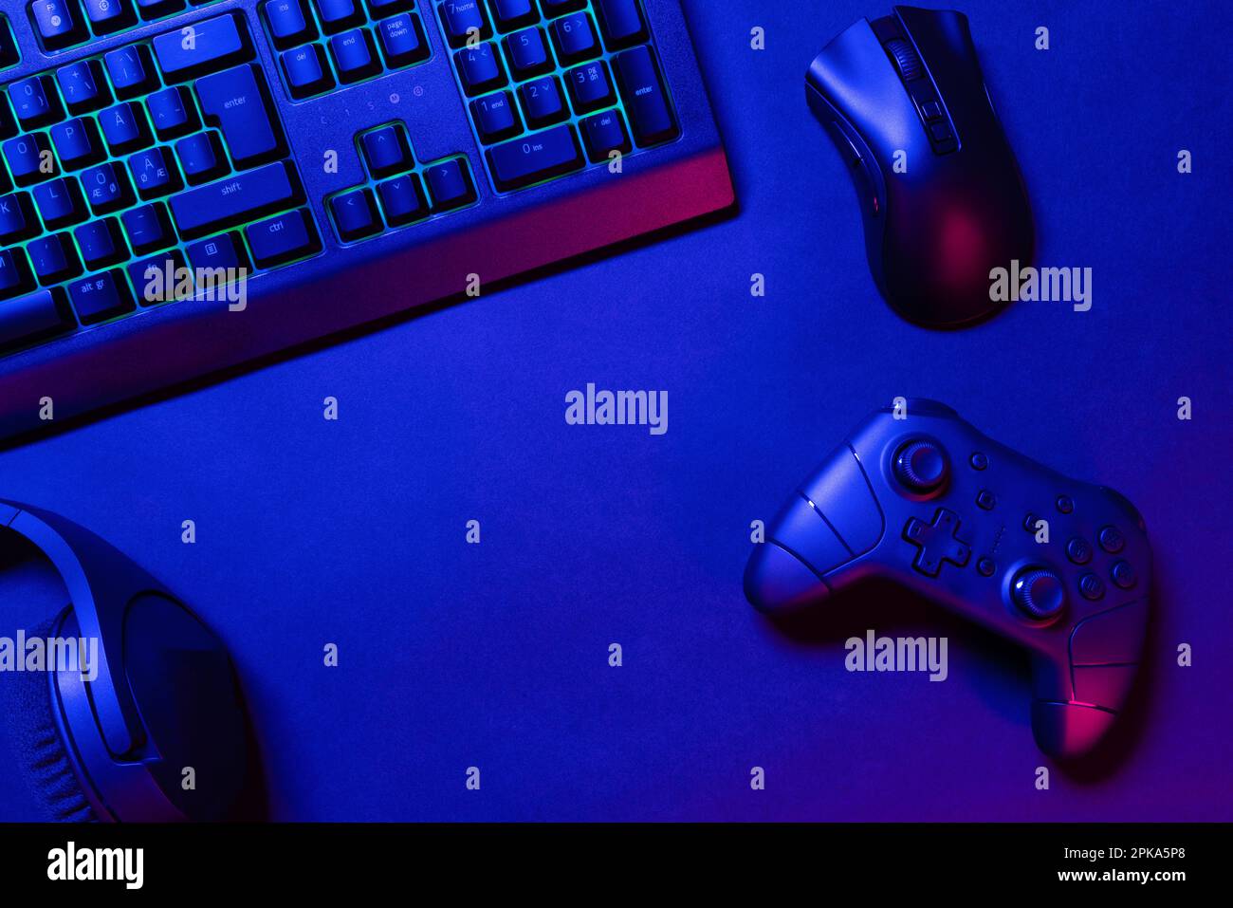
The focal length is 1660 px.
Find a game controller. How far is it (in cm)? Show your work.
Position in the image: (974, 554)
Endpoints: (812, 476), (1141, 639)
Size in the image = sqrt((1141 - 812)^2 + (639 - 476)^2) = 367 px
True size: about 14.8 cm
Depth = focal length * true size / size in the image = 1660 * 14.8 / 367 = 66.9 cm
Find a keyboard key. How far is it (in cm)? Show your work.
Position in the image: (235, 200)
Endpoints: (175, 218), (299, 180)
Size in the image = sqrt((299 - 175)^2 + (218 - 180)^2) = 130 px
True size: about 5.1 cm
Depth = focal length * true size / size in the image = 1660 * 5.1 / 130 = 65.1 cm
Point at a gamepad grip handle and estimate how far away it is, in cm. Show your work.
Position in the image: (815, 537)
Endpoints: (763, 611), (863, 471)
Size in the image = sqrt((863 - 763)^2 + (611 - 471)^2) = 172 px
True size: about 7.0 cm
Depth = focal length * true size / size in the image = 1660 * 7.0 / 172 = 67.6 cm
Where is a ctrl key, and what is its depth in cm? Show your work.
Position in the image: (283, 239)
Endpoints: (249, 247), (316, 231)
Size in the image = sqrt((316 - 249)^2 + (247 - 231)^2) = 69 px
True size: about 2.7 cm
Depth = focal length * true size / size in the image = 1660 * 2.7 / 69 = 65.0 cm
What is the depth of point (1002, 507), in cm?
66.6
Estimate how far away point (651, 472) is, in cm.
70.0
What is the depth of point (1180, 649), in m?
0.702
